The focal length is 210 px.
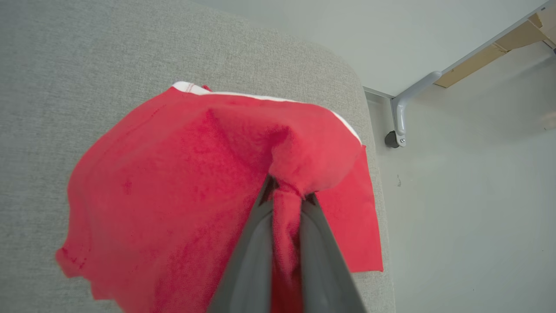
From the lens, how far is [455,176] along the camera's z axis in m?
0.812

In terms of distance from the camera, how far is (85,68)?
0.583ft

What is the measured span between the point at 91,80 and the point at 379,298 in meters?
0.345

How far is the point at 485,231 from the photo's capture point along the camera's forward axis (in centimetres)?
75.3

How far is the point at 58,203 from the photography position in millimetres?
145

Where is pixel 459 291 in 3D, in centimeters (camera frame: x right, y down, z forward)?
(56.9, 42.8, 64.9)

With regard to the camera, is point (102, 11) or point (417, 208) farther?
point (417, 208)

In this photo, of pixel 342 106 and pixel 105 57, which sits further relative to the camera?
pixel 342 106

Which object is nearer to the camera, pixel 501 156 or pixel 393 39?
pixel 393 39

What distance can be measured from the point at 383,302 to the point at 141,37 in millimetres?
369

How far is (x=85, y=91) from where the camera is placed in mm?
172

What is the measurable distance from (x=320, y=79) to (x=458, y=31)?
563mm

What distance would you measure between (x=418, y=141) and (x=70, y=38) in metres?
0.972

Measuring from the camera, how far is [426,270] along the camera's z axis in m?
0.646

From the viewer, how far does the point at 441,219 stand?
71.9cm

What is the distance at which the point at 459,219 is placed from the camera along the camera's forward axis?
739mm

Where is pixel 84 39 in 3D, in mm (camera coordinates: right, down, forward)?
(-175, -104, 185)
